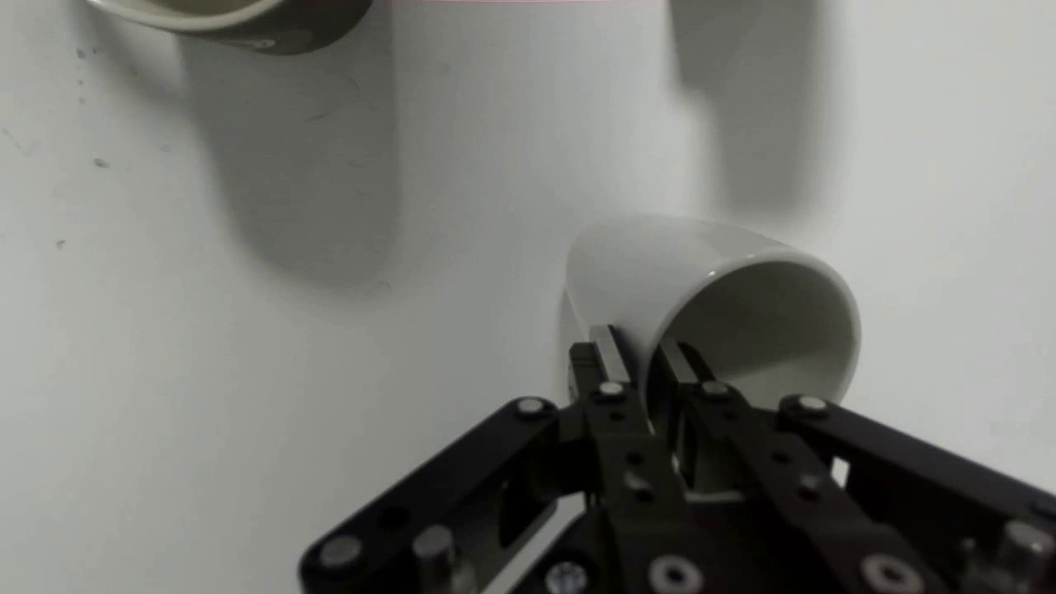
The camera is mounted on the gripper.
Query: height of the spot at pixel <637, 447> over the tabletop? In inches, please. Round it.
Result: Its height is 7 in.
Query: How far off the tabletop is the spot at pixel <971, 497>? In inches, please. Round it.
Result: Its height is 7 in.
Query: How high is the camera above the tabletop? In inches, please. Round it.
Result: It's 10 in up.
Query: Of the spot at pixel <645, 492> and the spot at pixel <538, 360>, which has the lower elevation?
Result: It's the spot at pixel <538, 360>.
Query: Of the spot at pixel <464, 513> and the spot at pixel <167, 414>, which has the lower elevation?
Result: It's the spot at pixel <167, 414>.
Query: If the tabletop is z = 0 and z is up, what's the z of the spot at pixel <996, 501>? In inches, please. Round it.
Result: Its height is 7 in.
